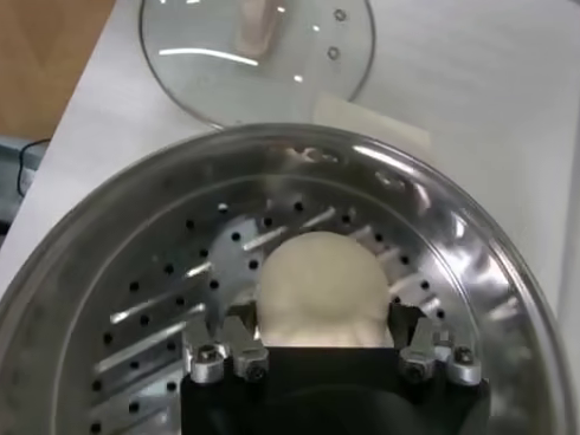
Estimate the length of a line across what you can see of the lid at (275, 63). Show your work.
True span ≈ 26.5 cm
Opposite edges: (149, 63), (369, 63)
Apparent span = 369 - 149 = 220 px
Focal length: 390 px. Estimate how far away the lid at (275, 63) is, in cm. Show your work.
Distance = focal length * true span / apparent span = 390 * 26.5 / 220 = 47.0 cm
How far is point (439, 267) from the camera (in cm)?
27.9
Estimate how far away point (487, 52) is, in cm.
50.8
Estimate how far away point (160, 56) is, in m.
0.453
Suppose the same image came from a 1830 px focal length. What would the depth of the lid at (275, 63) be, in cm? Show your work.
Distance = focal length * true span / apparent span = 1830 * 26.5 / 220 = 220.4 cm
